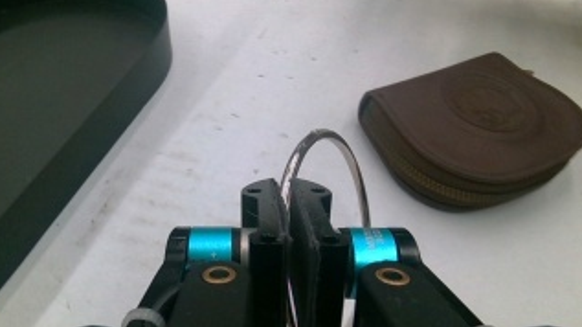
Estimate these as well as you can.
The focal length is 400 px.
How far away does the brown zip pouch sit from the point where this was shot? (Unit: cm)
approx. 19.9 centimeters
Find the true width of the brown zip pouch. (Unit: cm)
approx. 11.0 centimeters
